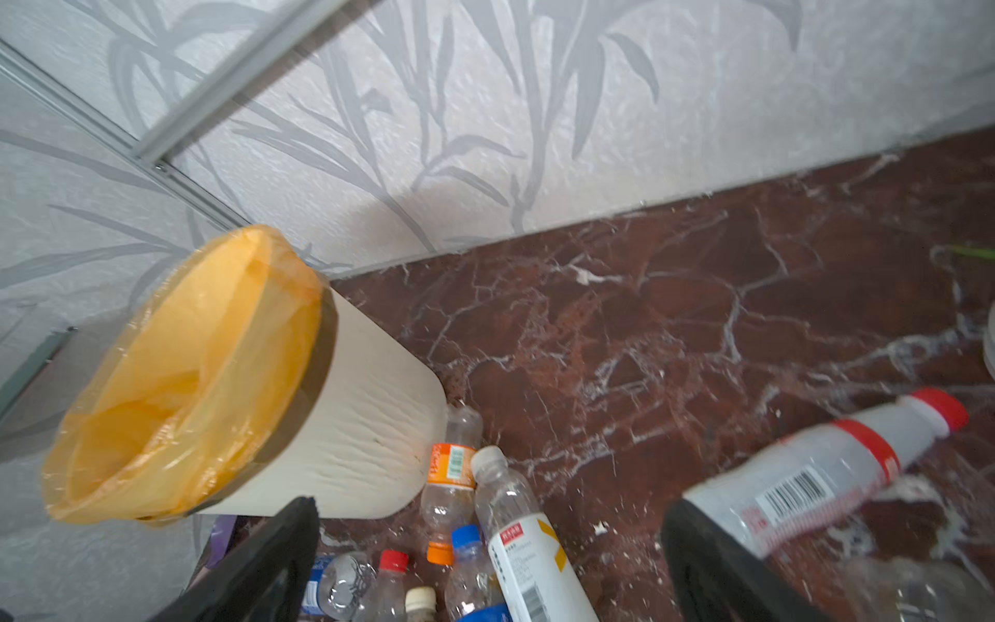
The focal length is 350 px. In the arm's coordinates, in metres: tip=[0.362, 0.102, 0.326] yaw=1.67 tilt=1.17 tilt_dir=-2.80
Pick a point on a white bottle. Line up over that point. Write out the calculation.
White bottle: at (824, 469)
Going straight down, the gripper lands at: (656, 569)
Error right in the image ≈ 0.136 m
Error up in the image ≈ 0.052 m
Image right, in the arm's axes = (cos(yaw), sin(yaw)) = (cos(1.67), sin(1.67)) = (-0.099, 0.995)
Image up, in the arm's axes = (-sin(yaw), cos(yaw)) = (-0.995, -0.099)
Move = error right × image right + error up × image up = 0.136 × (-0.099, 0.995) + 0.052 × (-0.995, -0.099) = (-0.065, 0.130) m
Goal = tip + move = (0.362, 0.102) + (-0.065, 0.130) = (0.297, 0.232) m
Length of the move = √((-0.065)² + 0.130²) = 0.145 m
Lined up already (within 0.02 m)? 0.145 ≥ 0.02, so no
